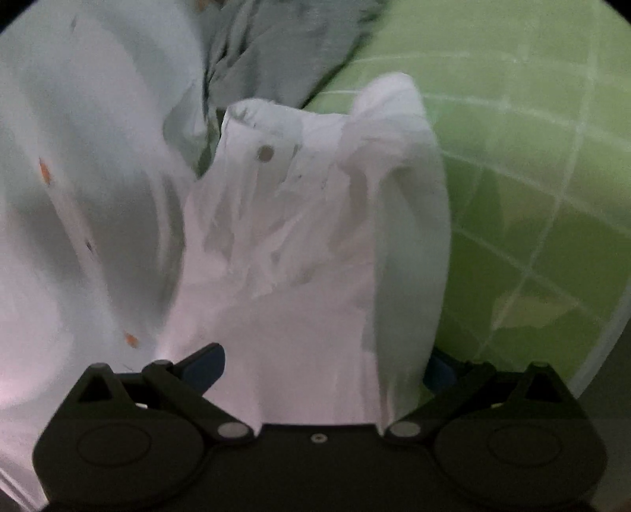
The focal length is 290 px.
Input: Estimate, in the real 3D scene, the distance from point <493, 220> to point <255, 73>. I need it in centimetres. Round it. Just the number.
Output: 31
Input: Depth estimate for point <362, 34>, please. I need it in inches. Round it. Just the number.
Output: 8
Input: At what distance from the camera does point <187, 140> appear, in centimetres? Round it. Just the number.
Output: 47
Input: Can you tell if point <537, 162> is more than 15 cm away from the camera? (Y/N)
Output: N.
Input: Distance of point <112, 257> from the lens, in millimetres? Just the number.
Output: 520
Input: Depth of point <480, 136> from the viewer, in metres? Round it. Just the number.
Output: 0.12
